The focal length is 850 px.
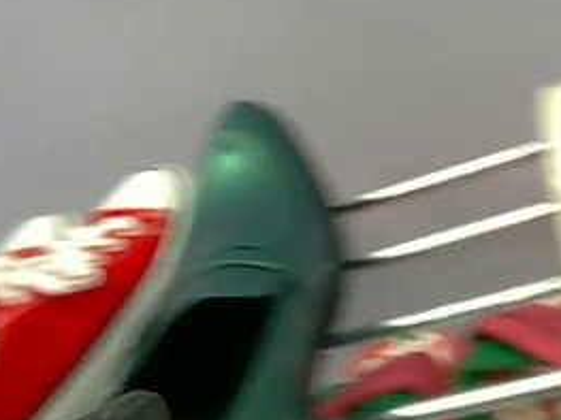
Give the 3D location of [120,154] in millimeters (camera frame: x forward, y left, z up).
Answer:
(695, 121, 41)

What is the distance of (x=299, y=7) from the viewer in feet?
1.79

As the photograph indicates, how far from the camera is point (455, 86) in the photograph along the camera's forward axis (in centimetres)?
54.2

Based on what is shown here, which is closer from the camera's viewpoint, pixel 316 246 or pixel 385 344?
pixel 316 246

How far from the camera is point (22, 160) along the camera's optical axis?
74.2 centimetres

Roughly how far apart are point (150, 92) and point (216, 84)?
0.180ft

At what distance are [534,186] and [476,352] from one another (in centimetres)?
15.4

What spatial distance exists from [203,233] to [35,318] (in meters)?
0.11

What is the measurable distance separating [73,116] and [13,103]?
0.05 meters

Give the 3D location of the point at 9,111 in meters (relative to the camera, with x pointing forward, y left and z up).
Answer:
(0.702, 0.203, 0.073)

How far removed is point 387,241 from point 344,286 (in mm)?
242

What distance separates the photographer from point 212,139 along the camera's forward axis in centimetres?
48.1

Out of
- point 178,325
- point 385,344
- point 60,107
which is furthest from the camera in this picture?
point 60,107

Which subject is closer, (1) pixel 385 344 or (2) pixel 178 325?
(2) pixel 178 325

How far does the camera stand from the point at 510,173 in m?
0.57

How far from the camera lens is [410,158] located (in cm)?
59.5

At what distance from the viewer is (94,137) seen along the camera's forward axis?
691 millimetres

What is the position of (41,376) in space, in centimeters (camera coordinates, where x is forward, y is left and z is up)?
(46.2, 12.3, -8.8)

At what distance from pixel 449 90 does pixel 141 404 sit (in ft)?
1.45

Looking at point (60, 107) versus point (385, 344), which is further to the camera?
point (60, 107)

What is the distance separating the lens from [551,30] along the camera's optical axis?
492 mm

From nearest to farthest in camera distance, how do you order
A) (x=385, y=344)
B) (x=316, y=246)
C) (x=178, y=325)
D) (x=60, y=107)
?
(x=178, y=325)
(x=316, y=246)
(x=385, y=344)
(x=60, y=107)

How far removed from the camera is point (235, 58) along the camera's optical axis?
0.59m
